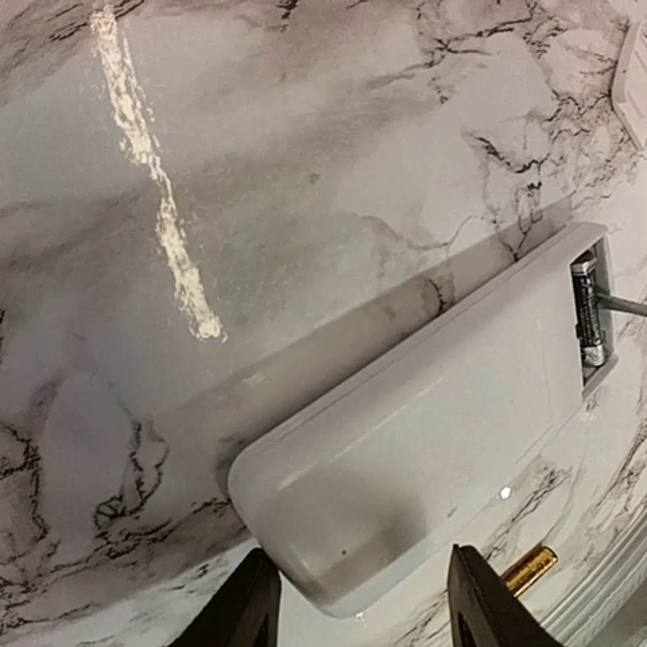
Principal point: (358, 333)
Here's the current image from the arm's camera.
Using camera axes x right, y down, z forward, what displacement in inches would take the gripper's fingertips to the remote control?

0.4, -1.3, -0.1

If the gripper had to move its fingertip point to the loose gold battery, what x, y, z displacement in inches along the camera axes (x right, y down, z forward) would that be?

2.9, 1.9, 3.0

